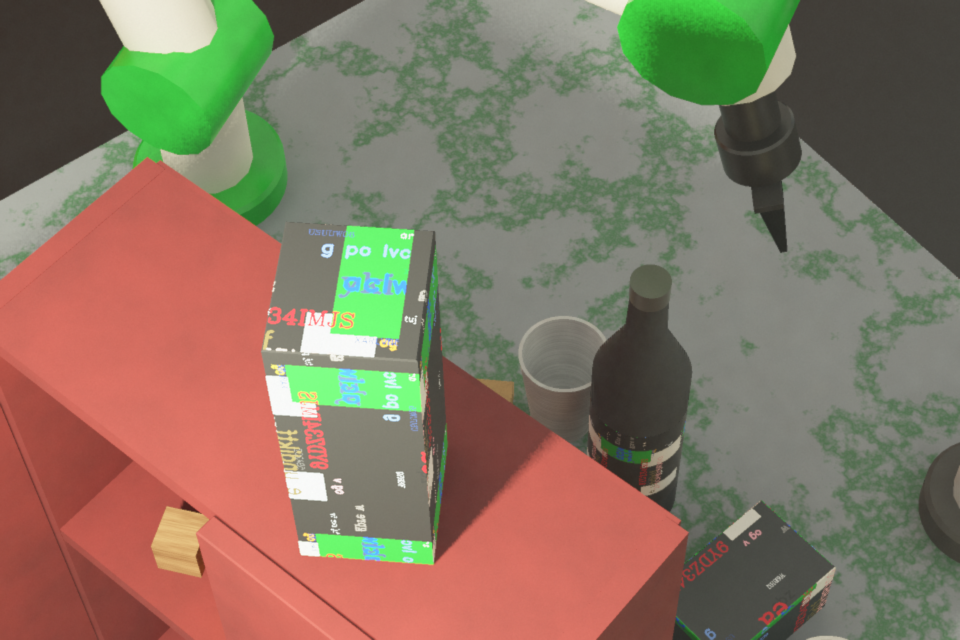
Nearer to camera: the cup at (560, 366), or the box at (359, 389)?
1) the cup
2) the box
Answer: 2
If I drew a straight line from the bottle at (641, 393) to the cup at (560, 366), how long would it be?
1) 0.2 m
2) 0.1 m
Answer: 1
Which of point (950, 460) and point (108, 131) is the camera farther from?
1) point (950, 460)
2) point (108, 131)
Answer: 2
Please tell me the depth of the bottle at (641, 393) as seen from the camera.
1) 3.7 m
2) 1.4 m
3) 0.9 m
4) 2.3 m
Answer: 2
